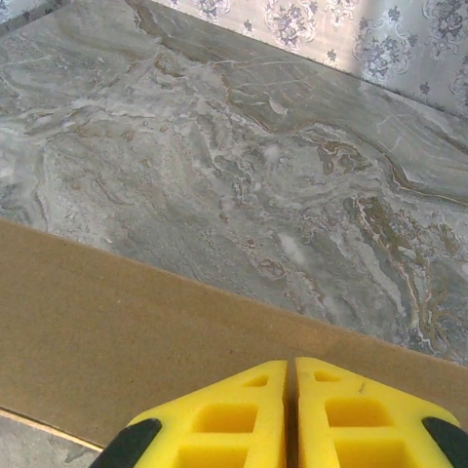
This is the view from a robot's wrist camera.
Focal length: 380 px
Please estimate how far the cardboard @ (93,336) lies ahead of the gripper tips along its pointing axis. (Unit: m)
0.02

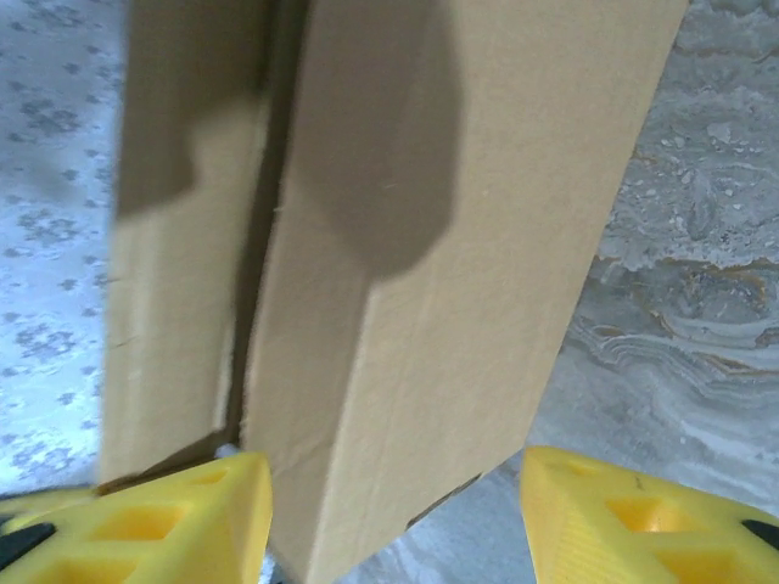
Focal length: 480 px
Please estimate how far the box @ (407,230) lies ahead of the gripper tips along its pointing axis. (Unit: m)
0.05

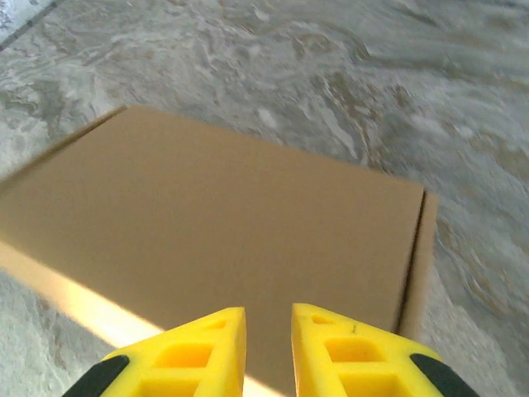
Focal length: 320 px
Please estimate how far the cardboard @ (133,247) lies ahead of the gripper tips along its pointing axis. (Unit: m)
0.10

